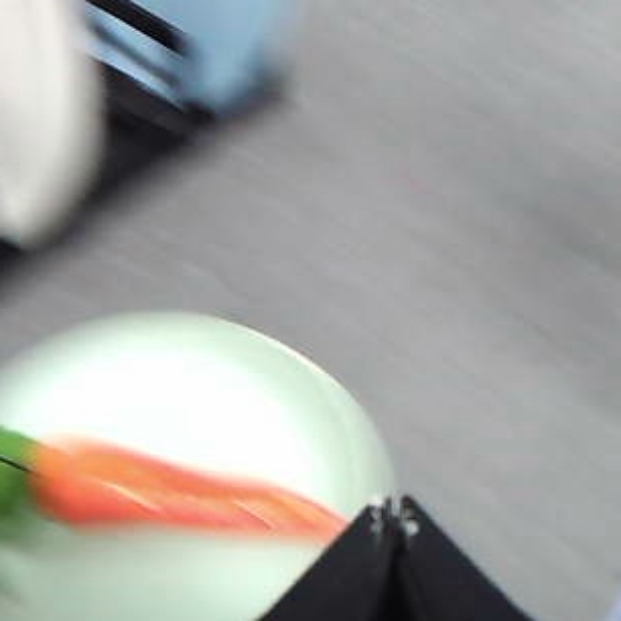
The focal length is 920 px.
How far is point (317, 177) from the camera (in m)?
0.60
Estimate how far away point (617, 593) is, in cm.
44.0
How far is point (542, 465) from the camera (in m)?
0.48
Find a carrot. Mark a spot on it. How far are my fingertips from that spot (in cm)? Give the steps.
Where the fingertips would meet: at (391, 528), depth ≈ 13.3 cm
Carrot: at (86, 481), depth ≈ 42.2 cm
Forward = object depth − fingertip depth = 42.2 − 13.3 = 28.9 cm
Right of the fingertips ≈ -14.0 cm
Down from the fingertips ≈ 3.7 cm
Total distance = √(forward² + right² + down²) = √(28.9² + (-14.0)² + 3.7²) = 32.3 cm
